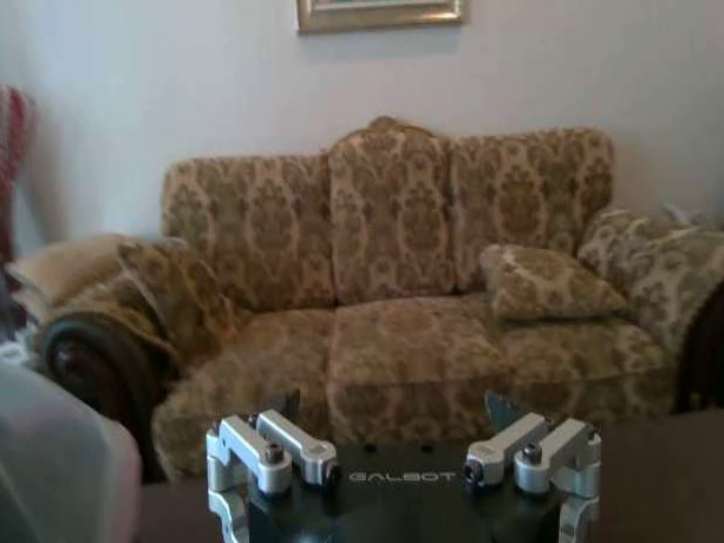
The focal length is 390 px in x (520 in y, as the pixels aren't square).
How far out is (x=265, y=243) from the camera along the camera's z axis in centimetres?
167.1

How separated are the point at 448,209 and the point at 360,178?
1.327 ft

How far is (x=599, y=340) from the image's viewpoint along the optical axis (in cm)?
120.8

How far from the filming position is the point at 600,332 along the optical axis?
1.241 m

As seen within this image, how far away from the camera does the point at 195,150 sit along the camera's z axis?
193.1cm

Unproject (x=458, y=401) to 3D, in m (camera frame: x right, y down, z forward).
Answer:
(0.286, 0.289, 1.121)

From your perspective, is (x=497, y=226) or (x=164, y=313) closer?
(x=164, y=313)

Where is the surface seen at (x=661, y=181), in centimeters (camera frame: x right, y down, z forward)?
(164.3, -37.2, 204.5)

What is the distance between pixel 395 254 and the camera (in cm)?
168.4

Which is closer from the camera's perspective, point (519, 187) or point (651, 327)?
point (651, 327)

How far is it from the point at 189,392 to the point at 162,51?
4.402 ft

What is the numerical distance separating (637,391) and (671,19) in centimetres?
164.3

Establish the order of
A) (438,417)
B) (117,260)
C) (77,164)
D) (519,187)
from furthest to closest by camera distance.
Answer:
(77,164) > (519,187) > (117,260) > (438,417)

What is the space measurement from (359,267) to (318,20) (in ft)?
3.025

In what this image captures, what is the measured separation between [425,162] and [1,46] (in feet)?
6.638

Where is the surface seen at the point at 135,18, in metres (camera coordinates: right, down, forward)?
(-1.073, -0.900, 1.822)

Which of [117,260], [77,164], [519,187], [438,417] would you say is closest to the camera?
[438,417]

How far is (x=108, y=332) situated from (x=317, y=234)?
0.829 meters

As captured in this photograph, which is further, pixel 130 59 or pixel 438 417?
pixel 130 59

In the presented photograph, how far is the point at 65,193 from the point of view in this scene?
1.949 m

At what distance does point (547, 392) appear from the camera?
3.698 feet

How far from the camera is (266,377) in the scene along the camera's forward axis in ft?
3.901

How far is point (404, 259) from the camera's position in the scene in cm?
168.5
